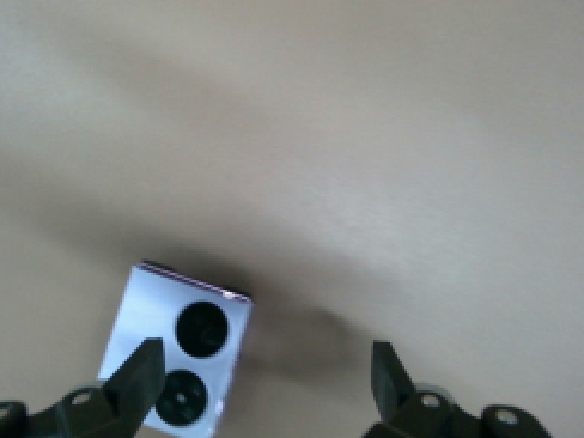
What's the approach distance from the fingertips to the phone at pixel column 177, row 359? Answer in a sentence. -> For the fingertips to be even with the phone at pixel column 177, row 359, the arm must advance 0.025 m.
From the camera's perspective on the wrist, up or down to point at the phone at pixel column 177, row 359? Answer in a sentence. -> For the fingers to point right at the phone at pixel column 177, row 359, the wrist-cam view says move down.
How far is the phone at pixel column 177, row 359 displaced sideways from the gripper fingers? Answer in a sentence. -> The lateral shift required before the jaws line up with the phone at pixel column 177, row 359 is 0.052 m left.
